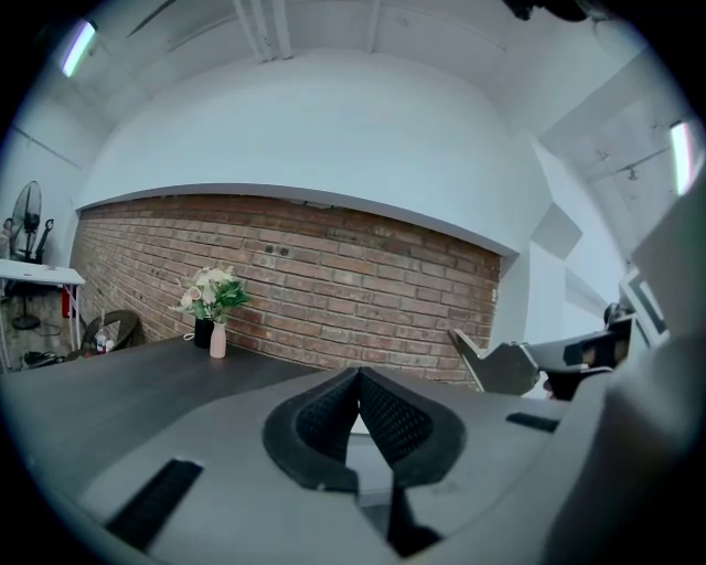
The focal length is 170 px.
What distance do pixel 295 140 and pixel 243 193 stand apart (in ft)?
1.07

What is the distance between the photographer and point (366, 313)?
672 mm

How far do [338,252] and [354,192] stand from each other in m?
0.24

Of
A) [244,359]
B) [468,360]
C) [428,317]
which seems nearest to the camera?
[468,360]

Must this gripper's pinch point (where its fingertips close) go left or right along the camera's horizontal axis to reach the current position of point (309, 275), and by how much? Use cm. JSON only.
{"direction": "left", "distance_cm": 19.7}

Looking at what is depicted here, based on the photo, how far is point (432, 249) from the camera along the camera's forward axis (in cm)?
71.2

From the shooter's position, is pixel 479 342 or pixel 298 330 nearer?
pixel 298 330

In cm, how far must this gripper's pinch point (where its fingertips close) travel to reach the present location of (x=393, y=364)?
64.7

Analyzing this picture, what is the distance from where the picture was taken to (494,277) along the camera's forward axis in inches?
28.77

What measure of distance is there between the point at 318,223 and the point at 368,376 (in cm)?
68.8

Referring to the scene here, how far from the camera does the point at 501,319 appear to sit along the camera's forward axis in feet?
2.21

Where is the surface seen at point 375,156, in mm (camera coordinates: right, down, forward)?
(80, -513, 576)

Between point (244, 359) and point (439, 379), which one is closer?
point (244, 359)

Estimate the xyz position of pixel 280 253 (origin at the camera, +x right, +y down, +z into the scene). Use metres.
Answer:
(-0.317, -0.126, 0.665)

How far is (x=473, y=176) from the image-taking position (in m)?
0.61

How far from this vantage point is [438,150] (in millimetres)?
600

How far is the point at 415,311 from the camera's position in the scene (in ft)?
2.26

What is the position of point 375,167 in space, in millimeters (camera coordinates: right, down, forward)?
(78, -453, 573)

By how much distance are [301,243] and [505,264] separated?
1.02m

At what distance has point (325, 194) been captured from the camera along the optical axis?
577mm

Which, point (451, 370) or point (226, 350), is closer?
point (226, 350)

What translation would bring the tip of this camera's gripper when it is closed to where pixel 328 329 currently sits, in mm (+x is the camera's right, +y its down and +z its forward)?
(-120, 135, 547)

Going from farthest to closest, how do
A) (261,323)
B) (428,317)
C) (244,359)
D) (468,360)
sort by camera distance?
(428,317), (261,323), (244,359), (468,360)

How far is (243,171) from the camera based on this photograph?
1.769 feet

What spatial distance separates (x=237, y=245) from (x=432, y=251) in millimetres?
886

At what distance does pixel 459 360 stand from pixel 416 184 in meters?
0.81

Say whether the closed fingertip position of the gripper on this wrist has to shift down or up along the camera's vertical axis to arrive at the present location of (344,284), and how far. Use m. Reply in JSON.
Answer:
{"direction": "up", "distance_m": 0.049}
